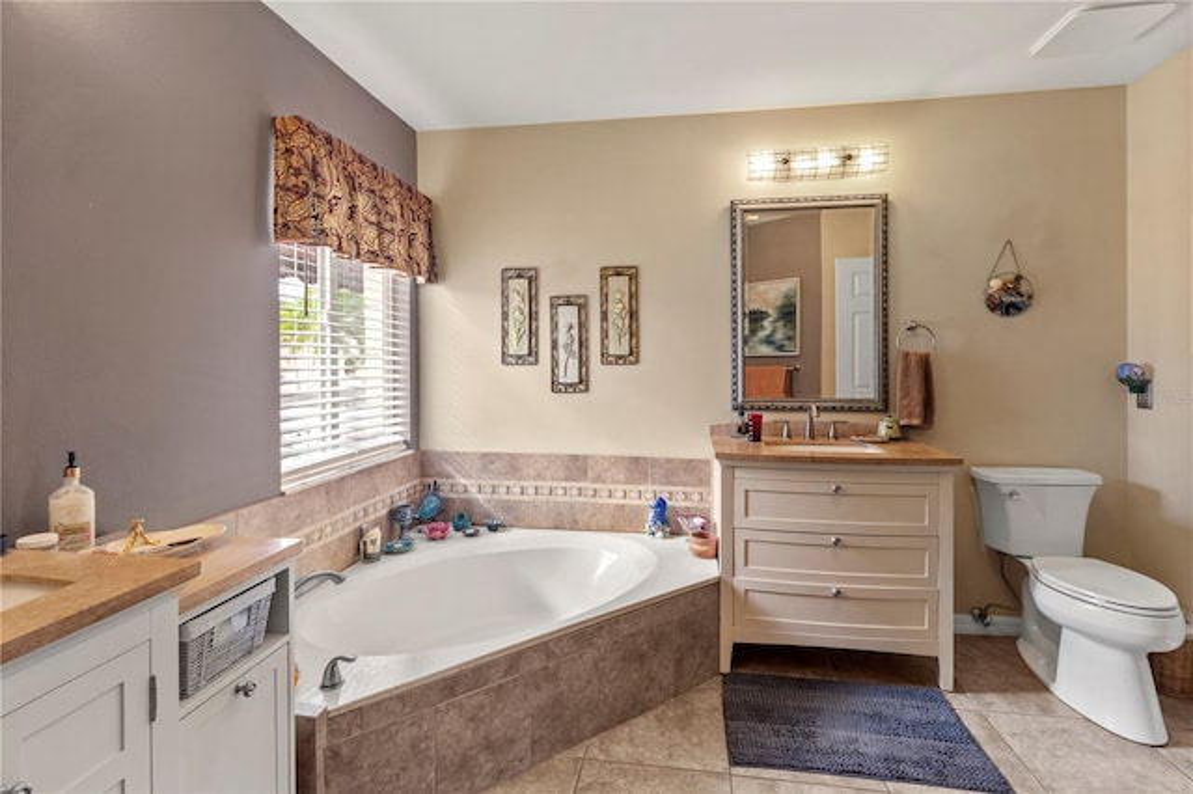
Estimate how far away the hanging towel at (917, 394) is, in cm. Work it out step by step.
Endpoints: (915, 350), (915, 428)
Actual size ~ 37.2 cm
Size in pixels = 428 - 350 = 78 px
Focal length ~ 540 px
Depth = focal length * actual size / size in pixels = 540 * 37.2 / 78 = 257.5 cm
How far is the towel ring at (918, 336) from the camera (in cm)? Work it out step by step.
Endpoints: (896, 336), (936, 336)
Actual size ~ 19.8 cm
Size in pixels = 936 - 896 = 40 px
Depth = focal length * actual size / size in pixels = 540 * 19.8 / 40 = 267.3 cm
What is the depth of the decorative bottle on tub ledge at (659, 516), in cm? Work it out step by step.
Endpoints: (658, 494), (658, 537)
Actual size ~ 21.5 cm
Size in pixels = 537 - 494 = 43 px
Depth = focal length * actual size / size in pixels = 540 * 21.5 / 43 = 270.0 cm
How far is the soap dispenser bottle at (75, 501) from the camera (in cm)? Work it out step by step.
Endpoints: (72, 450), (71, 550)
Actual size ~ 22.7 cm
Size in pixels = sqrt((72 - 71)**2 + (550 - 450)**2) = 100 px
Depth = focal length * actual size / size in pixels = 540 * 22.7 / 100 = 122.6 cm
